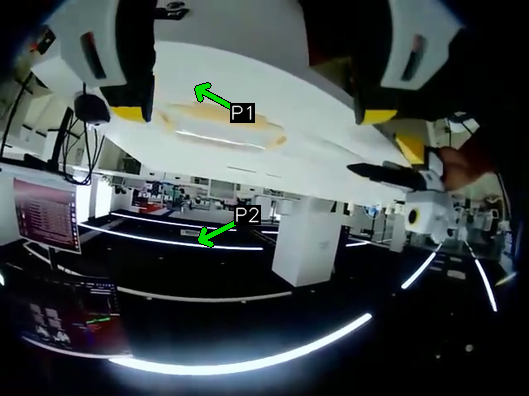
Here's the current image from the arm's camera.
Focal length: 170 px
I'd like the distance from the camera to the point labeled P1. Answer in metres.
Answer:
The camera is 0.18 m from the point labeled P1.
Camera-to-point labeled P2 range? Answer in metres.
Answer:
I'd estimate 5.00 m.
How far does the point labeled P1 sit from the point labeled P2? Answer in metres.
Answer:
~5.29 m
